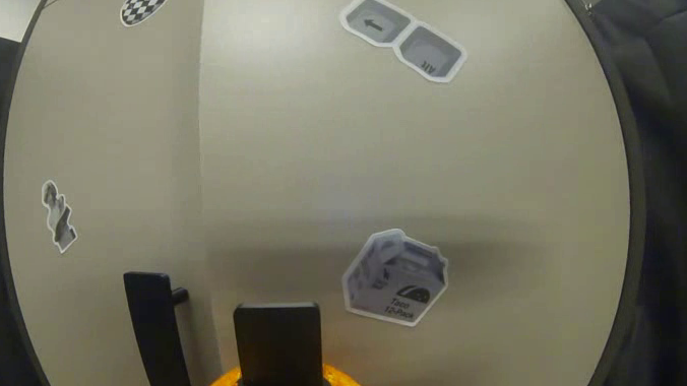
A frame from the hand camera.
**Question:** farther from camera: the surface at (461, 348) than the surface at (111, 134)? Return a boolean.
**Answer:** false

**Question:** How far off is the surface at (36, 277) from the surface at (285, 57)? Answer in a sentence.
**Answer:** The actual distance between the surface at (285, 57) and the surface at (36, 277) is close to 28.6 cm.

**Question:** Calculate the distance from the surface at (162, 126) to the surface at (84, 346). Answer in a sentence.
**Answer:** Between the surface at (162, 126) and the surface at (84, 346), the distance is 21.5 cm.

